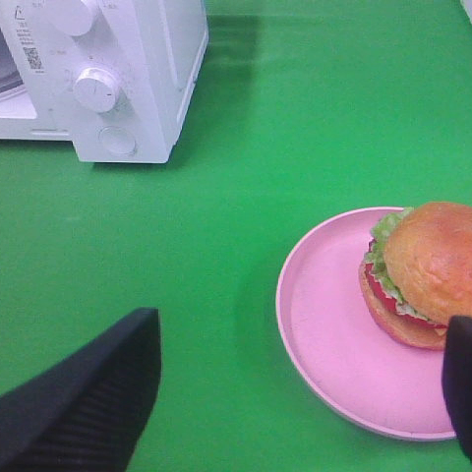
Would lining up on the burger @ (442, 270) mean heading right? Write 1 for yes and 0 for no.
1
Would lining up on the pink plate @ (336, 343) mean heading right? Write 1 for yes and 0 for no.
1
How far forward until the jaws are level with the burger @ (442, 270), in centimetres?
19.2 centimetres
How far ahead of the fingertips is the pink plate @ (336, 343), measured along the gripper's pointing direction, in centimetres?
21.9 centimetres
